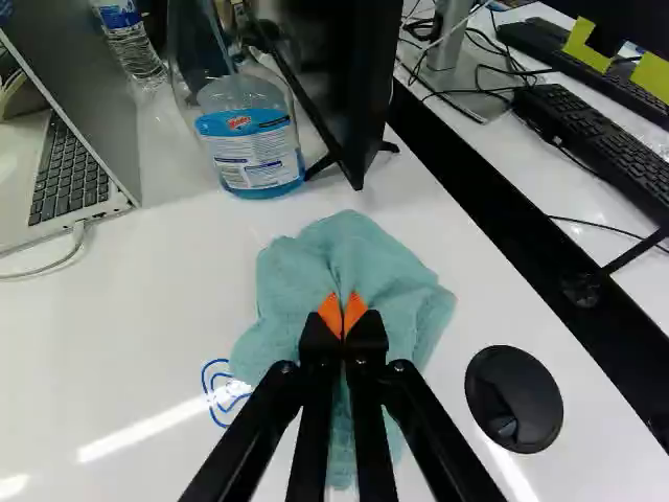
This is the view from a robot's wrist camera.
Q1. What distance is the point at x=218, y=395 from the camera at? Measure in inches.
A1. 9.0 inches.

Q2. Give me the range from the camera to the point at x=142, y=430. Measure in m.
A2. 0.214 metres.

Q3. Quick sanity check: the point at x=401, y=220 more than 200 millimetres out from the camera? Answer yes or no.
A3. Yes.

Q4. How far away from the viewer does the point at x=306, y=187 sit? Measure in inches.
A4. 13.8 inches.

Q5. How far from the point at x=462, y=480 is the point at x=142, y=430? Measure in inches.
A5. 10.4 inches.

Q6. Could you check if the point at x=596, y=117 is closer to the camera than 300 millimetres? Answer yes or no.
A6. No.

